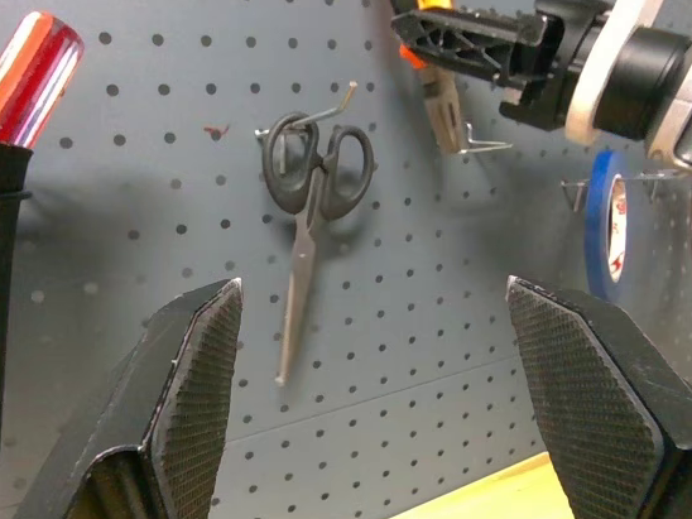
<question>Estimate how far from the lens the point at column 342, row 311 is. Use m.</question>
<answer>0.339 m.</answer>
<question>Estimate the camera's range to the small metal hook at column 480, row 144. Use m.</question>
<answer>0.358 m.</answer>
<question>By what amount is the point at column 489, row 322 deeper than the point at column 291, row 398 (m)?</question>
<answer>0.066 m.</answer>
<question>how about the point at column 318, row 99, is it farther than 0.7 m from the camera
True or false?</question>
<answer>False.</answer>
